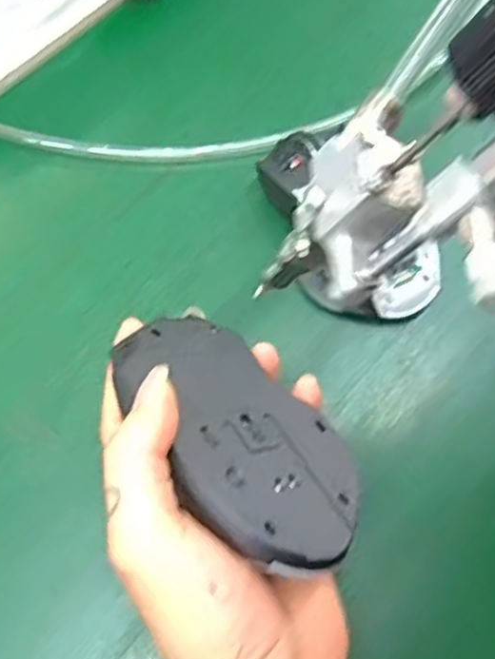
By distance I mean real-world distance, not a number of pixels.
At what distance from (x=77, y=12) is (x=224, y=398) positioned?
0.31 metres

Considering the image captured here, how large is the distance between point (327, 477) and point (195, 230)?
0.17 metres

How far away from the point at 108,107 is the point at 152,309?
11.96 inches

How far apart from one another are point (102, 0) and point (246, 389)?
31.3 cm

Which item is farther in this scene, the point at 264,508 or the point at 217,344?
the point at 217,344

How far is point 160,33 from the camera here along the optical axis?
0.60m

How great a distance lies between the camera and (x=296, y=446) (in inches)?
10.85

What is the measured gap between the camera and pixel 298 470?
10.50 inches

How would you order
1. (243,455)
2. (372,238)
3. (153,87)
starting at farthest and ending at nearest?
(153,87) → (243,455) → (372,238)

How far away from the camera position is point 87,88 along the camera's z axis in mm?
597

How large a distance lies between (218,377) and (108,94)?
412 millimetres

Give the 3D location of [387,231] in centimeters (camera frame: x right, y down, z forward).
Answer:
(3.9, -2.8, 20.0)

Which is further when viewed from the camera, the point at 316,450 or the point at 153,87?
the point at 153,87

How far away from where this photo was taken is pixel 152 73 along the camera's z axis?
615 mm

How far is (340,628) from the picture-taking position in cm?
26.5

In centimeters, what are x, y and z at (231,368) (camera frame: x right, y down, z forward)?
(-0.7, 1.6, 29.2)

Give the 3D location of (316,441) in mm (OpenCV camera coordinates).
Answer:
(26, 43, 283)

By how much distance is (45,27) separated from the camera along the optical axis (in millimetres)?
445

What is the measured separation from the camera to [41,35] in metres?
0.44

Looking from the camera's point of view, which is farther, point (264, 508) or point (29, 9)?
point (29, 9)

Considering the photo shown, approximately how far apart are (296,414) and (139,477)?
0.267 feet

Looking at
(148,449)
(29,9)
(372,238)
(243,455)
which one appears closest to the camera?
(372,238)

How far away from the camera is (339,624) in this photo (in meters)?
0.27
